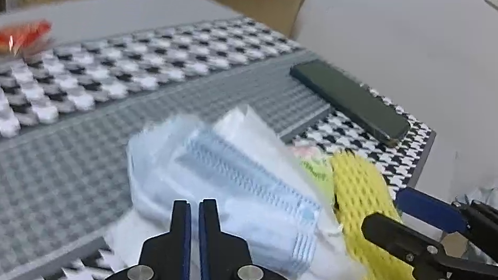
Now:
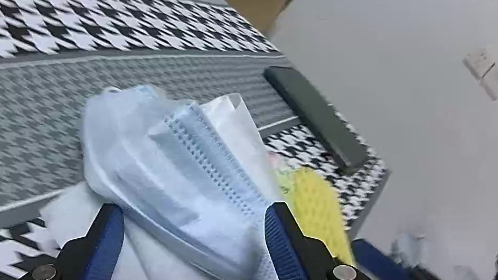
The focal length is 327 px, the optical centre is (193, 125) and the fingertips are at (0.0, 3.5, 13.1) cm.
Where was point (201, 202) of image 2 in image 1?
[231, 203]
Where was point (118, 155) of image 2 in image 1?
[153, 181]
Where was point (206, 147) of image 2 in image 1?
[223, 157]
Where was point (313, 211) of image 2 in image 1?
[354, 189]
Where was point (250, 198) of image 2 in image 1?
[276, 190]
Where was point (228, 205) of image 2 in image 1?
[257, 200]
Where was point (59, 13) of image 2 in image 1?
[89, 69]
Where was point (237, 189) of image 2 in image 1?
[263, 185]
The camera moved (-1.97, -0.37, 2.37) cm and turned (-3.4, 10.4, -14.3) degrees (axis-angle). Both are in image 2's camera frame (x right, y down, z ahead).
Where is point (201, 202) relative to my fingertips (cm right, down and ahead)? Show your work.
Same point in image 1: (231, 203)
Lens distortion: small
Corrected for the turn = (231, 203) rotated by (3.4, -10.4, 14.3) degrees = (154, 182)
Disparity in x = 154 - 201 = -47 px
Pixels from centre = 154 - 193 = -39 px
Depth = (focal length * move right - pixels from centre * move ahead) / disparity = (327 * (-1.97) - (-39) * 2.37) / (-47) = (-644.19 - (-92.43)) / (-47) = -551.76 / (-47) = 11.7 cm
Right of the camera = (x - centre x) * depth / focal length = (201 - 193) * 11.7 / 327 = 0.3 cm
Down from the camera = (y - centre y) * depth / focal length = (202 - 125) * 11.7 / 327 = 2.8 cm
Offset = (right, down, depth) - fingertips = (0.3, 2.8, 11.7) - (0.0, 3.5, 13.1) = (0.3, -0.7, -1.4) cm
Would closing now pinch that exact spot? maybe
